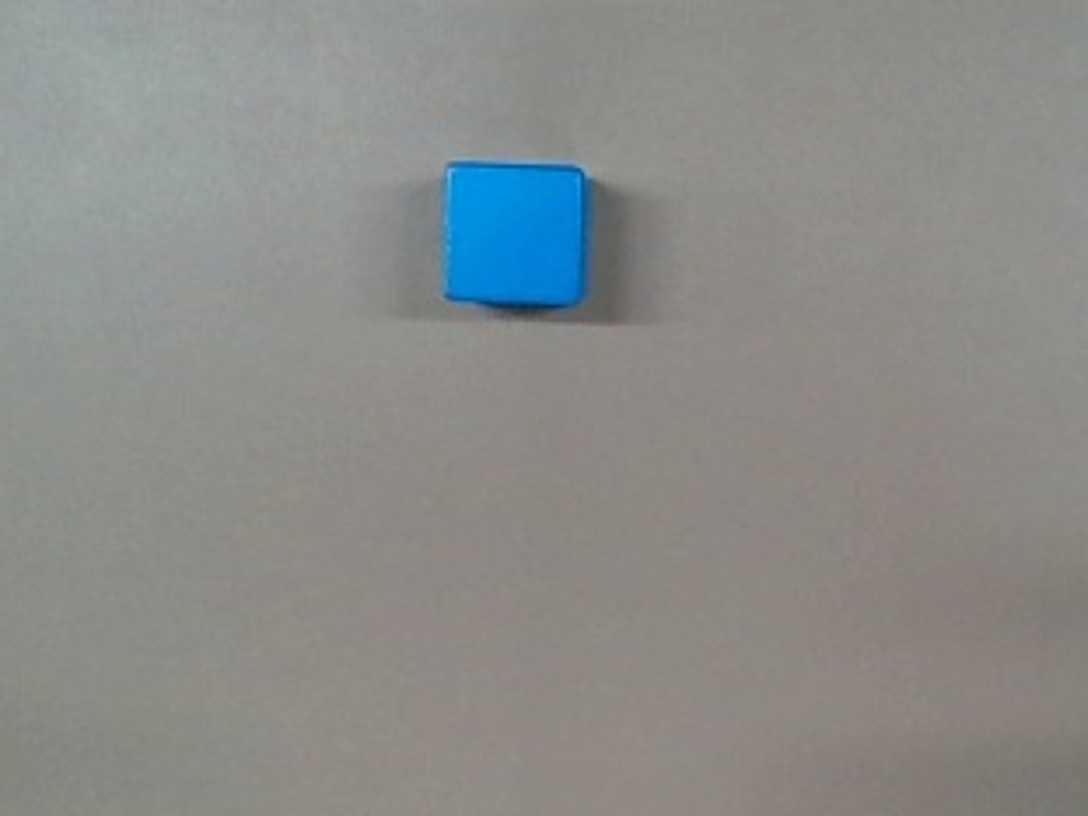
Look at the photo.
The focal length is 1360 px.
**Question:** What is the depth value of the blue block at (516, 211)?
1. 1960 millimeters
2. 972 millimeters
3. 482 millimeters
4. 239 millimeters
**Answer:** 3

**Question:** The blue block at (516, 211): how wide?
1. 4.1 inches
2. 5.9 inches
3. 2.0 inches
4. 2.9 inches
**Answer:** 3

